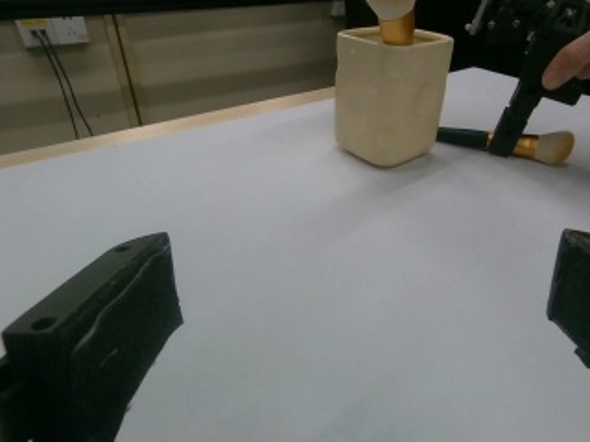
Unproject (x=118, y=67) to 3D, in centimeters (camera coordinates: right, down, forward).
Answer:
(-59.2, -52.0, 139.0)

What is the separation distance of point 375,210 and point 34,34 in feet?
4.328

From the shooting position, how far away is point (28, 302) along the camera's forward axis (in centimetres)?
23.9

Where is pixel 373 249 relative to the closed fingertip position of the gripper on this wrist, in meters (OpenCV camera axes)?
(0.036, 0.012, 0.158)

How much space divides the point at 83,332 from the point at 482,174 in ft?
1.195

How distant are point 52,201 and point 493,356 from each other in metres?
0.335

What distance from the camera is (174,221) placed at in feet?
0.997

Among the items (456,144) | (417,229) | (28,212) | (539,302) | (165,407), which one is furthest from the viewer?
(456,144)

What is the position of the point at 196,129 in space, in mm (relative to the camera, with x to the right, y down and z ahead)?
(-109, -101, 453)

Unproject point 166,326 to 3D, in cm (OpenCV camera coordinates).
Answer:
(-2.7, 2.3, 8.7)

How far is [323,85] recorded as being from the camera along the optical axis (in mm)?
1940

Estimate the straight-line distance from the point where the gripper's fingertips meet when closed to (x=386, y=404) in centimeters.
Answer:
10.2

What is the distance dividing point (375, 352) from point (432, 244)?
10.4 centimetres

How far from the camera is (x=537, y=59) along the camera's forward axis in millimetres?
313

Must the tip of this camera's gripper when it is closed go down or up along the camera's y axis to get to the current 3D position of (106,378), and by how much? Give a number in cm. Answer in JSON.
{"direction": "down", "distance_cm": 1.8}

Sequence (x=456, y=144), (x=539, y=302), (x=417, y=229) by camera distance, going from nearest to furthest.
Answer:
(x=539, y=302), (x=417, y=229), (x=456, y=144)

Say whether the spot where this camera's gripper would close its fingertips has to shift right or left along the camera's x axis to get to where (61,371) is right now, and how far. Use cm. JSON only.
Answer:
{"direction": "left", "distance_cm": 5.1}

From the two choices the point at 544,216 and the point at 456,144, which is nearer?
the point at 544,216

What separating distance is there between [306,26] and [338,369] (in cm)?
180.0

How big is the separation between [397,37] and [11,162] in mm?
406

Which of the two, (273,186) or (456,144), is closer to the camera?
(273,186)

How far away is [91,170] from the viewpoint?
375 millimetres

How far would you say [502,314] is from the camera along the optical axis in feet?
0.719

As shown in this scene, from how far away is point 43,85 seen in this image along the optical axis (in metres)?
1.273

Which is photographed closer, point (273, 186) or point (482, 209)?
point (482, 209)

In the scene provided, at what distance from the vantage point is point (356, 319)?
0.721 feet

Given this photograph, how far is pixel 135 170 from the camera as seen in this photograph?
37.4 centimetres
